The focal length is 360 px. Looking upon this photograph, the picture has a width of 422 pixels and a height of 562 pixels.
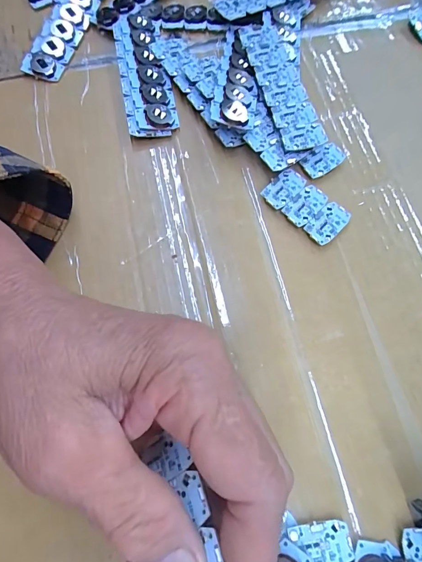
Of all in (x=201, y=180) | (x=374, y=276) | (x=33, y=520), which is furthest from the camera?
(x=201, y=180)

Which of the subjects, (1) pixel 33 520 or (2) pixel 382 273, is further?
(2) pixel 382 273

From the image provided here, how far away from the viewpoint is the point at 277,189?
0.759 feet

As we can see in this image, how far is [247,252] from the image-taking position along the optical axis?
22.3 centimetres

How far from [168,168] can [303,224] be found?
0.326 feet

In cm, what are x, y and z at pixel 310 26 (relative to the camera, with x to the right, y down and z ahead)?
(8.0, -20.5, 28.7)

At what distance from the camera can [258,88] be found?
0.249m

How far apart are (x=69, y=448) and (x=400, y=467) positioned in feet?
0.551

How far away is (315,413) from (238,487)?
0.325 feet

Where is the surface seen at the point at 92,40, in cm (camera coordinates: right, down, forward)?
(-9.6, -19.5, 28.9)

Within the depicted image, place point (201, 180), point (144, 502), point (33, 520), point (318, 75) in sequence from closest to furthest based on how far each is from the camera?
1. point (144, 502)
2. point (33, 520)
3. point (201, 180)
4. point (318, 75)

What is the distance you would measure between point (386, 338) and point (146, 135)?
203 mm

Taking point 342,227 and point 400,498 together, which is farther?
point 342,227

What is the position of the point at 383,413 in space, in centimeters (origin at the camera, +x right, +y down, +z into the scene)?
(9.3, 7.1, 19.1)

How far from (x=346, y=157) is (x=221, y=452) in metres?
0.212

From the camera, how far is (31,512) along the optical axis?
0.576 ft

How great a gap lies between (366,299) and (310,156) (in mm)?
100

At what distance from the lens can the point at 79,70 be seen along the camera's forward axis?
10.87 inches

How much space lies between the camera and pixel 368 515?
0.174 m

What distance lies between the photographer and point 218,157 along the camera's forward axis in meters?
0.248

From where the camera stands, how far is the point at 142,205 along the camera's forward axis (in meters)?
0.235

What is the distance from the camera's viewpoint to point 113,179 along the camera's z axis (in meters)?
0.244

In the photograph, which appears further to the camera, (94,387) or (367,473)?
(367,473)
